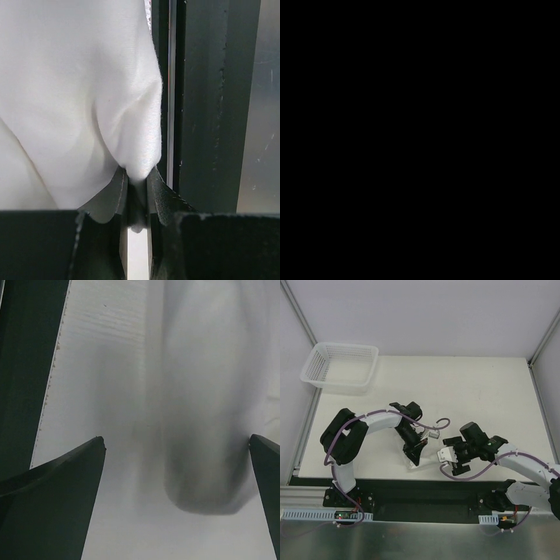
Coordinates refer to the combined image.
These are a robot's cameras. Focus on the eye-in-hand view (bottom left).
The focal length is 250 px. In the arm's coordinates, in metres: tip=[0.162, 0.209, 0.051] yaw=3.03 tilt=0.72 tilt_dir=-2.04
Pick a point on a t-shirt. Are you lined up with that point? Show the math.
T-shirt: pixel (204, 384)
Spot straight below the gripper: (159, 426)
Gap right in the picture ≈ 0.028 m
Gap up in the picture ≈ 0.031 m
Picture right, in the arm's axes = (cos(yaw), sin(yaw)) = (cos(3.03), sin(3.03)) = (-0.994, 0.111)
Picture up, in the arm's axes = (-sin(yaw), cos(yaw)) = (-0.111, -0.994)
Move = gap right × picture right + gap up × picture up = 0.028 × (-0.994, 0.111) + 0.031 × (-0.111, -0.994) = (-0.031, -0.028) m
Target = tip + move = (0.162, 0.209) + (-0.031, -0.028) = (0.131, 0.181) m
Distance to move = √((-0.031)² + (-0.028)²) = 0.042 m
Lined up (within 0.02 m)? 0.042 ≥ 0.02, so no
